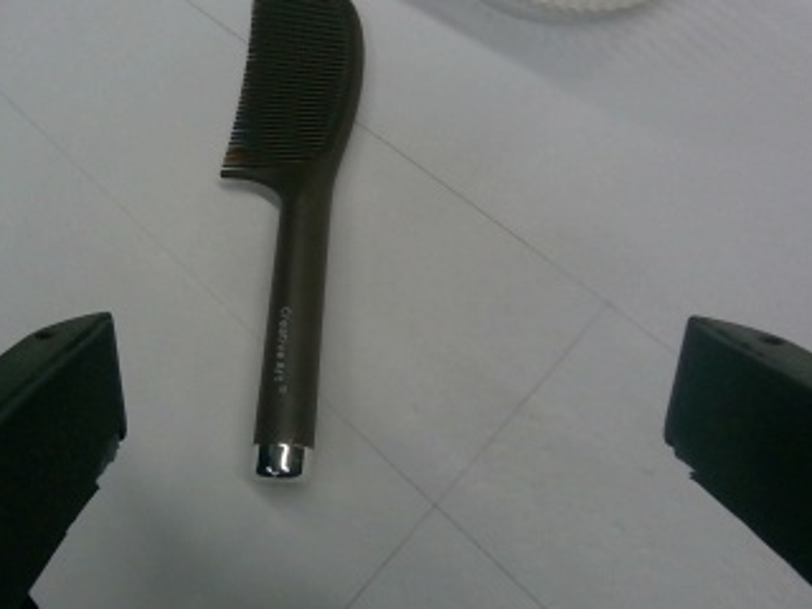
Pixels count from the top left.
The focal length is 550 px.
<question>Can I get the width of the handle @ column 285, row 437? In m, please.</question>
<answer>~0.017 m.</answer>
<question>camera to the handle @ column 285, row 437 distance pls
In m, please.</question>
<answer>~0.166 m.</answer>
